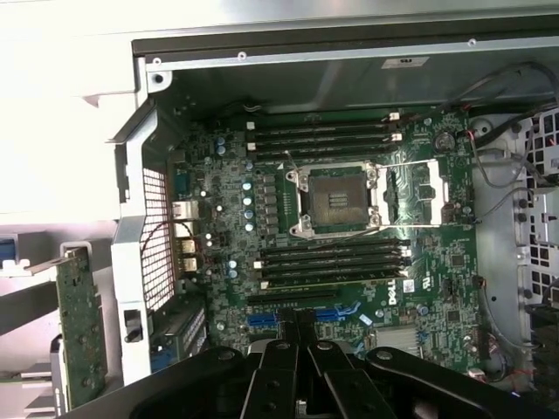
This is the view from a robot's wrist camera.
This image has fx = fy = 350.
Prompt: What's the camera's distance to the surface at (x=75, y=51)? Tell me briefly.
Response: Approximately 19.8 centimetres.

Prompt: Find the distance between the motherboard @ (x=219, y=261) and the camera. Answer in a sentence.
Response: It's about 35.0 centimetres away.

Prompt: Compute the depth of the open CPU socket @ (x=335, y=197) in camera coordinates. Tell me briefly.
Response: Looks like 35.1 centimetres.

Prompt: From the camera, how far is the gpu @ (x=80, y=326)? Tell me briefly.
Response: Around 31.0 centimetres.

Prompt: In this picture, how far from the camera is the surface at (x=333, y=252)? Tell me briefly.
Response: 35.2 centimetres, roughly.

Prompt: does the surface at (x=45, y=365) exceed 20 centimetres in distance from the camera
Reply YES or NO.
Response: YES

